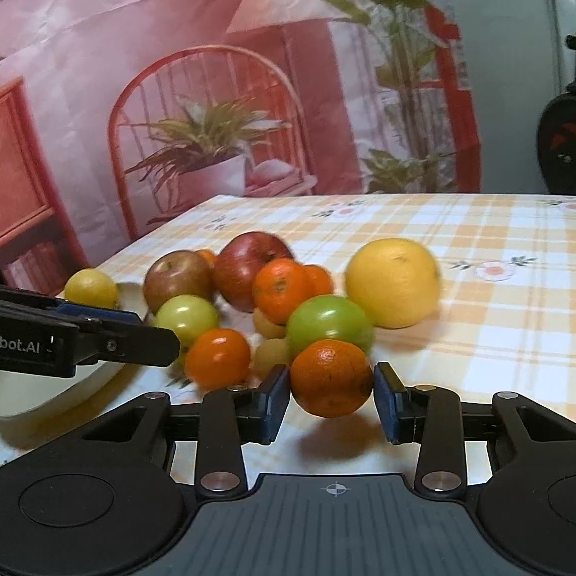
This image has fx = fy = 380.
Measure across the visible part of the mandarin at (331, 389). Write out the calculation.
Actual size ≈ 3.1 cm
Endpoints: (331, 339), (331, 418)
Apparent size = 418 − 339 = 79 px
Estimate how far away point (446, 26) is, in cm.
78.3
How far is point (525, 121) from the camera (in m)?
1.258
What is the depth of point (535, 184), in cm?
137.8
